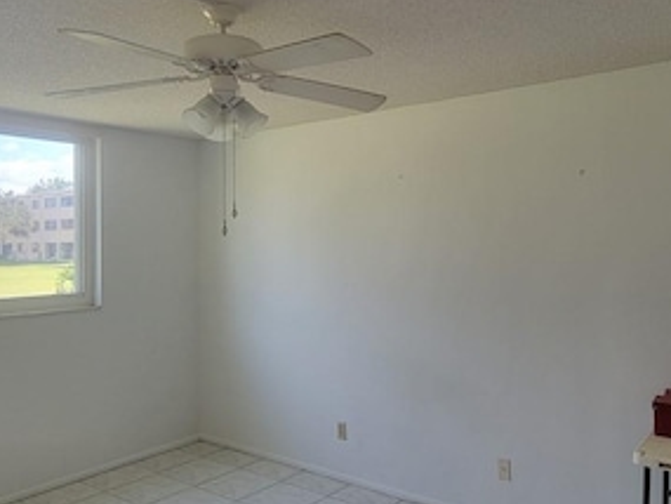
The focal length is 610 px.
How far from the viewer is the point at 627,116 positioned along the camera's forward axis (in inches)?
117

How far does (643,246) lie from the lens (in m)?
2.95

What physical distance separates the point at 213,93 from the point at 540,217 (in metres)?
1.98

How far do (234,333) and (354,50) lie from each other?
339 centimetres

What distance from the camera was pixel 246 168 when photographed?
15.0 feet

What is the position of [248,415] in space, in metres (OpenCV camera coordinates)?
(-0.66, 1.21, 4.62)

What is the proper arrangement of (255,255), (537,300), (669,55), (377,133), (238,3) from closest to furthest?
(238,3)
(669,55)
(537,300)
(377,133)
(255,255)

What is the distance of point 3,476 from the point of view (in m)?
3.76

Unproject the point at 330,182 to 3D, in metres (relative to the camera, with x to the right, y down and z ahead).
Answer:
(-0.03, -0.49, 4.08)

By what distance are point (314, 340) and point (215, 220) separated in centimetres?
134

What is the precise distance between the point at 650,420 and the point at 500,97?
1810 mm

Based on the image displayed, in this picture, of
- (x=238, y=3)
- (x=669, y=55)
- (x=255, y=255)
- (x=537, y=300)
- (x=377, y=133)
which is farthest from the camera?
(x=255, y=255)

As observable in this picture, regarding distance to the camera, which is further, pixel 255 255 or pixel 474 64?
pixel 255 255

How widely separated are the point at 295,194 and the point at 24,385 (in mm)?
2140

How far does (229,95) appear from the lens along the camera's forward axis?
2.03 metres

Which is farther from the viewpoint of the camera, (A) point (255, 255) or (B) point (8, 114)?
(A) point (255, 255)

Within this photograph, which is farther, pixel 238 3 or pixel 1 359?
pixel 1 359

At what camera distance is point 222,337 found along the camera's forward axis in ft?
15.7

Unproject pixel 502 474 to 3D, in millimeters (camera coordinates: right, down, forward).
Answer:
(917, 1210, 3402)

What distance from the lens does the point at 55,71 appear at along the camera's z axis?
285cm

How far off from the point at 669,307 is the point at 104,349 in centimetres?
353

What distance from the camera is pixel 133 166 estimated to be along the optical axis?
4455mm

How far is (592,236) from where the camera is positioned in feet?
10.2
